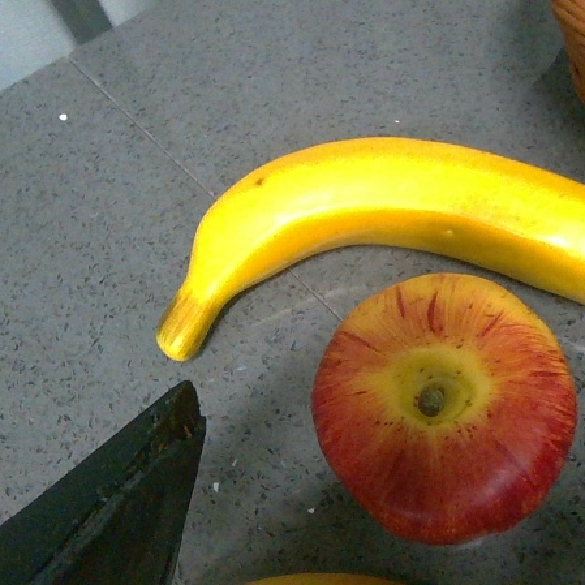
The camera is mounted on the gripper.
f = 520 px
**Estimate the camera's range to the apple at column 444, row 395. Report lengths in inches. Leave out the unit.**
5.0

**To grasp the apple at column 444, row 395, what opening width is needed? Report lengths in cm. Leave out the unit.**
6.3

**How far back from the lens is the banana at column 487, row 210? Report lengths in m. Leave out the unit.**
0.176

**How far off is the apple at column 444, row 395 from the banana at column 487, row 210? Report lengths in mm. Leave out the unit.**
75

